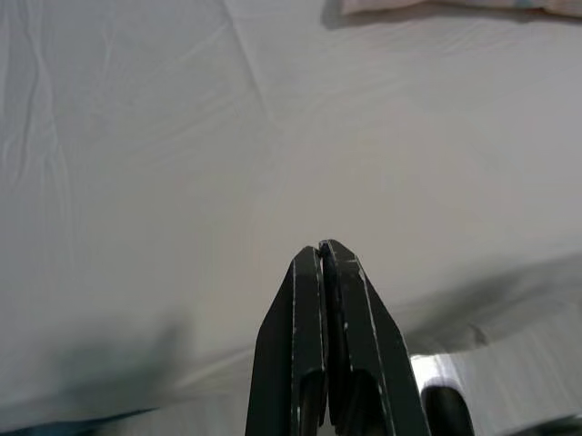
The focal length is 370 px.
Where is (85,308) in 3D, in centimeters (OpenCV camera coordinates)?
(-18.1, 7.8, 32.2)

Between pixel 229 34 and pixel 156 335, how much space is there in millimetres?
348

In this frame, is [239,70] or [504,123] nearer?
[504,123]

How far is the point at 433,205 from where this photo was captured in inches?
12.88

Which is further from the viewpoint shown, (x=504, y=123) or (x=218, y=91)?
(x=218, y=91)

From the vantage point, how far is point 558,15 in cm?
38.4

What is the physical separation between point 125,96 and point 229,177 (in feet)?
0.58

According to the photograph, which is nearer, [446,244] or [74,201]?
[446,244]

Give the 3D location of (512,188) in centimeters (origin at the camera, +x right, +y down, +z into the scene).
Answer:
(19.6, -2.8, 32.9)

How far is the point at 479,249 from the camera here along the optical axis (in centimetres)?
31.3

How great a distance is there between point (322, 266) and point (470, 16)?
423 mm

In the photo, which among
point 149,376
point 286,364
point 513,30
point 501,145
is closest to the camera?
point 286,364

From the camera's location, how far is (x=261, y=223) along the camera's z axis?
13.18 inches

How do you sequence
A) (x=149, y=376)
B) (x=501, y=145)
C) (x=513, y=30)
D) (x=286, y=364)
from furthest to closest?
(x=513, y=30), (x=501, y=145), (x=149, y=376), (x=286, y=364)

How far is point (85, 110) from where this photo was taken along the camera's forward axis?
1.382 ft

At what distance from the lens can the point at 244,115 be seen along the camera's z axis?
386mm

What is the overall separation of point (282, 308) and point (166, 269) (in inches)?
10.71

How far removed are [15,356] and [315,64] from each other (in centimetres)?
39.3

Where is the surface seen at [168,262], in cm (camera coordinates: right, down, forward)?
(-11.1, 3.8, 33.0)

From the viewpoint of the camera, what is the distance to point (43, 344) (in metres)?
0.31

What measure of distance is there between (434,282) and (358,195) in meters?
0.10

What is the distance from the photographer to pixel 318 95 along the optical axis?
383mm

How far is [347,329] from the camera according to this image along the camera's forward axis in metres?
0.07
